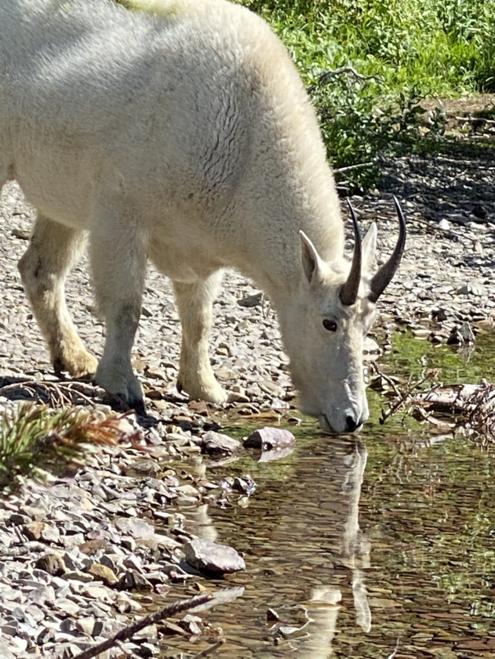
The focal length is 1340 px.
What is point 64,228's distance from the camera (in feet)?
27.9

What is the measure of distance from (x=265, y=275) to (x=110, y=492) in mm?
1794

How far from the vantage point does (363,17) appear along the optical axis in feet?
66.6

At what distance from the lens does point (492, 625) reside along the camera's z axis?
186 inches

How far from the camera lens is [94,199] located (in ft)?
24.4

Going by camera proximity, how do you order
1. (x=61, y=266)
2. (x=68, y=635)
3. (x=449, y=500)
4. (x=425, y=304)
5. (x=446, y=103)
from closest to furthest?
(x=68, y=635), (x=449, y=500), (x=61, y=266), (x=425, y=304), (x=446, y=103)

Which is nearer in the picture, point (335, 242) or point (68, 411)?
point (68, 411)

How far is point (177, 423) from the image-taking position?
7.61 metres

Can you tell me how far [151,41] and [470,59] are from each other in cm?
1390

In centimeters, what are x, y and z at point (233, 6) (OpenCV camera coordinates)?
(-8, -185, 763)

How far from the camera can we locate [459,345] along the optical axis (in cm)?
1036

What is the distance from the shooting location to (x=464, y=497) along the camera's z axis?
255 inches

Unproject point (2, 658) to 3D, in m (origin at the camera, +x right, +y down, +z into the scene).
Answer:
(-0.65, 0.88, 3.57)

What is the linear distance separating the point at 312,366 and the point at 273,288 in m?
0.53

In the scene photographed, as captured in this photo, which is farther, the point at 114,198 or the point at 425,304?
the point at 425,304

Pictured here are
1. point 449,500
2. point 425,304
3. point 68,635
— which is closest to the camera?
point 68,635

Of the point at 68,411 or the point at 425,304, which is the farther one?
the point at 425,304

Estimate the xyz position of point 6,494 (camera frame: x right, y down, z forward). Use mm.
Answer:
(-401, 275, 2223)

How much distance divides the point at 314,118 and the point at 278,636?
3.75 m

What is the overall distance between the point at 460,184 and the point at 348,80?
178 cm

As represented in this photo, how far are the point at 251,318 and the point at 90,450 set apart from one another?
7990mm

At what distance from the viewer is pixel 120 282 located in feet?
24.4

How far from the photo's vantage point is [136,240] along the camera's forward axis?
7.34 meters
